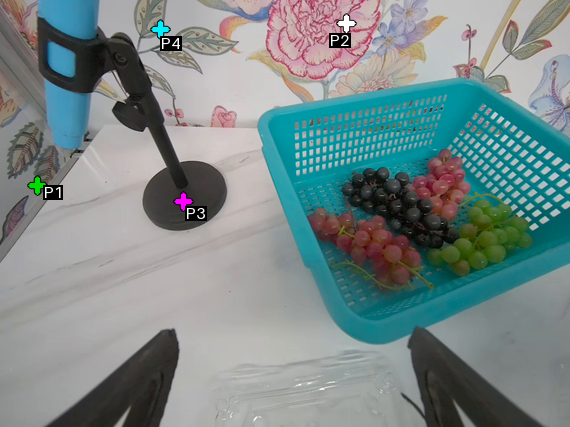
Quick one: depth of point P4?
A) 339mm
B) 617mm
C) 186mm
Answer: A) 339mm
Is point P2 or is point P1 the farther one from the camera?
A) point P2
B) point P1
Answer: B) point P1
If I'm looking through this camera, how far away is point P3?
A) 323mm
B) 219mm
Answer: A) 323mm
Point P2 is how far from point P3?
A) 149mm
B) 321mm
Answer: B) 321mm
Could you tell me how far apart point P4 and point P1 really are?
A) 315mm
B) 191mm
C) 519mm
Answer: A) 315mm
